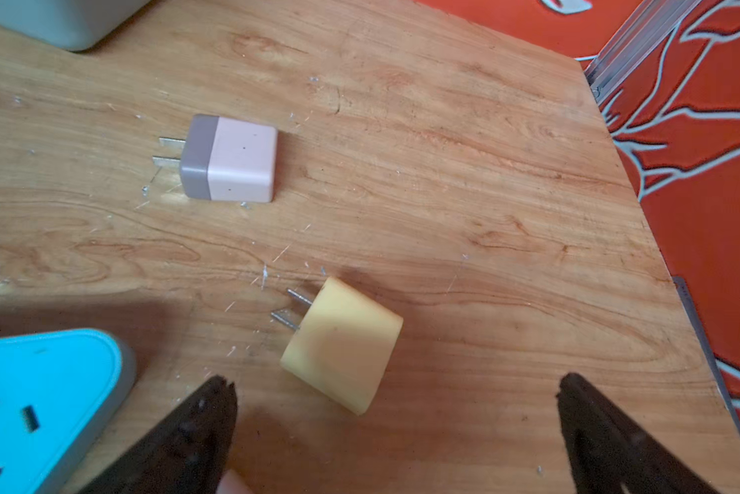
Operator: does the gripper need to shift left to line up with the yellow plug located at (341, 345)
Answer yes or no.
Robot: yes
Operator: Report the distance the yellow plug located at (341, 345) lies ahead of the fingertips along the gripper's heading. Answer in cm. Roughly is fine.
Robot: around 4 centimeters
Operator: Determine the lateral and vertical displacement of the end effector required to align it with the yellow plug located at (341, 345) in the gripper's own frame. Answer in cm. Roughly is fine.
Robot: left: 2 centimeters, down: 3 centimeters
